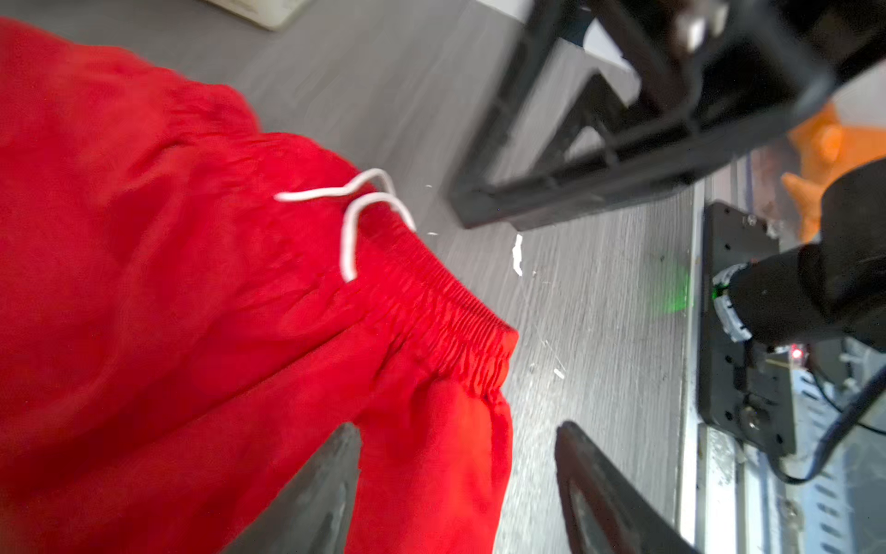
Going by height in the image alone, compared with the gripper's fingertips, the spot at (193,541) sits lower.
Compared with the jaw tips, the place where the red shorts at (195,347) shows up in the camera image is higher.
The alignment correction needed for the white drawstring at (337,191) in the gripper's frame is 0.071 meters to the left and 0.040 meters up.
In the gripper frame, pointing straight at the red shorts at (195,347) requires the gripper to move down.
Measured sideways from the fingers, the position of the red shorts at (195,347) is 0.135 meters to the left.
